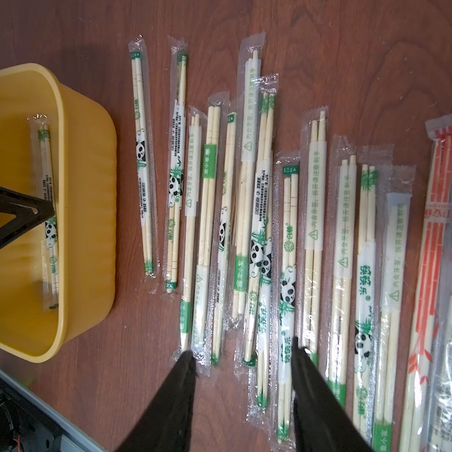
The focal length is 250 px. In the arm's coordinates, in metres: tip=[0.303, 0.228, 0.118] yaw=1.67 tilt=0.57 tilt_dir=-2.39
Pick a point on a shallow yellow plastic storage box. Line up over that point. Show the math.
Shallow yellow plastic storage box: at (20, 91)
Where the gripper would land: (300, 293)
Offset right in the image ≈ -0.270 m
Offset up in the image ≈ 0.168 m
Image right, in the arm's axes = (cos(yaw), sin(yaw)) = (cos(1.67), sin(1.67)) = (-0.099, 0.995)
Image up, in the arm's axes = (-sin(yaw), cos(yaw)) = (-0.995, -0.099)
Move = offset right × image right + offset up × image up = -0.270 × (-0.099, 0.995) + 0.168 × (-0.995, -0.099) = (-0.140, -0.285) m
New position = tip + move = (0.303, 0.228) + (-0.140, -0.285) = (0.163, -0.057) m
Distance to move = √((-0.140)² + (-0.285)²) = 0.318 m
Lined up before moving (within 0.02 m)? 0.318 ≥ 0.02, so no
